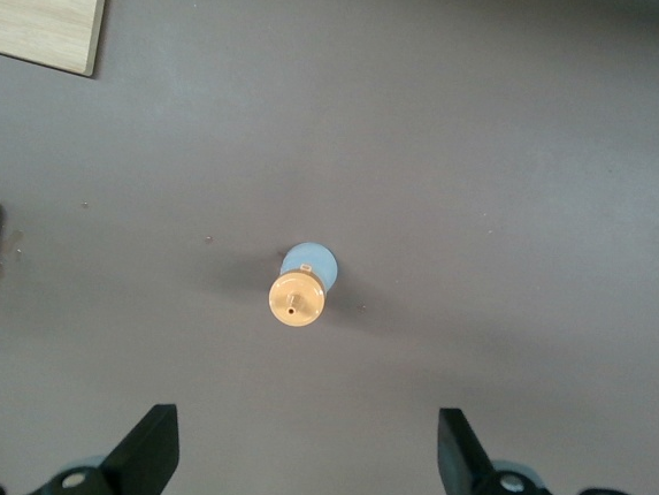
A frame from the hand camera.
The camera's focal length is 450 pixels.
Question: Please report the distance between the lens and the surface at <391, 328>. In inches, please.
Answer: About 23.2 inches

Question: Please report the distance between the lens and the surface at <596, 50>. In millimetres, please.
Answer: About 532 millimetres

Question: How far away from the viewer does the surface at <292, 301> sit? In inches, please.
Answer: About 16.6 inches

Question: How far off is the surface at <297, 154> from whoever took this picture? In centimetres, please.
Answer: About 56.2 centimetres

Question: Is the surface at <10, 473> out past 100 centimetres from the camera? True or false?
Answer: False

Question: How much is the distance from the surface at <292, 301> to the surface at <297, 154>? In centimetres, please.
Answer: About 21.7 centimetres

